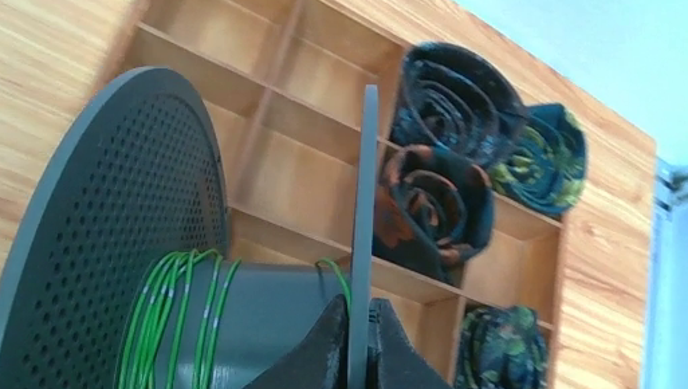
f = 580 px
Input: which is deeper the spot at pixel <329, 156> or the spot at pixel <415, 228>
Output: The spot at pixel <329, 156>
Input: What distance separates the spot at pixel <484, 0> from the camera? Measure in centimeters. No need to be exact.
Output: About 54 cm
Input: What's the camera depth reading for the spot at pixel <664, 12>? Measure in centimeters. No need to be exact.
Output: About 49 cm
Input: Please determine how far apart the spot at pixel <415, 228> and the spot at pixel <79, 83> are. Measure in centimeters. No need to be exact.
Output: About 23 cm
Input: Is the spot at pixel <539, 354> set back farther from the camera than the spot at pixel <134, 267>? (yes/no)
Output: Yes
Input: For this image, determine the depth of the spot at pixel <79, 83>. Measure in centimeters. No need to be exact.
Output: About 37 cm
